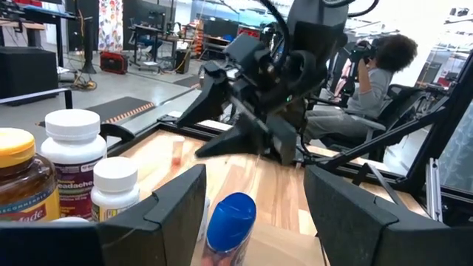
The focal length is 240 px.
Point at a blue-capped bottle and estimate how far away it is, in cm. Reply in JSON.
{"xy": [233, 216], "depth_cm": 22.1}
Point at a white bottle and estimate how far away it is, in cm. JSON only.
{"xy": [115, 191], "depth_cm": 24.5}
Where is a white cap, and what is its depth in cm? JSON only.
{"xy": [72, 124], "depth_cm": 24.9}
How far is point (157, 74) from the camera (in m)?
5.087
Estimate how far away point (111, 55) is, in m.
4.429
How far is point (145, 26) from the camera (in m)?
4.824
